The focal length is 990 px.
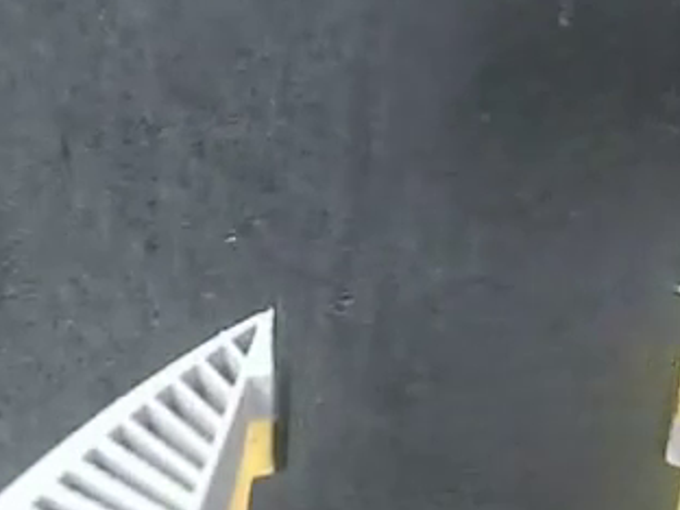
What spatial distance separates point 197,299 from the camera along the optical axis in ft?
0.55

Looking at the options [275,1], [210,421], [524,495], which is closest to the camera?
[210,421]

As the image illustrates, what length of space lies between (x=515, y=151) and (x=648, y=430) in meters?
0.06

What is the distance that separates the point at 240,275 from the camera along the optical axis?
16.5cm

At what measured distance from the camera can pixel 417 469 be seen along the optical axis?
175 millimetres

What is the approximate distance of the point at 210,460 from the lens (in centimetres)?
10.2

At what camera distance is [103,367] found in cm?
17.1

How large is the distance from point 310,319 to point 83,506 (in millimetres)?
75

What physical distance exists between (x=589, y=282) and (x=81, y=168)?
8.5 cm

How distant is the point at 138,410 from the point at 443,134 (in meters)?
0.07

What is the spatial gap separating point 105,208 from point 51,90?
21 mm

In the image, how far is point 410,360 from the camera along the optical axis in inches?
6.63

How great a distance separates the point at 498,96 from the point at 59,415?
0.09m

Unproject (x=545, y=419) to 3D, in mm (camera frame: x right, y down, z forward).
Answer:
(35, 28, 171)

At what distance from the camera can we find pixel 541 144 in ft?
0.51

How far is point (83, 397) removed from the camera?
0.569 feet

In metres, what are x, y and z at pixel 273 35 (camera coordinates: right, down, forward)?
(-0.010, -0.034, 0.153)

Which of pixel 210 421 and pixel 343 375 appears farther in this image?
pixel 343 375

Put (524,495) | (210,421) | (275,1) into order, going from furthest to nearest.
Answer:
(524,495) → (275,1) → (210,421)

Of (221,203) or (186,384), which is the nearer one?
(186,384)

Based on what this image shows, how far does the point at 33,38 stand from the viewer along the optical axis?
155 millimetres

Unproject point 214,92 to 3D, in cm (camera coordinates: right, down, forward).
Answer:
(-2.0, -2.6, 15.6)
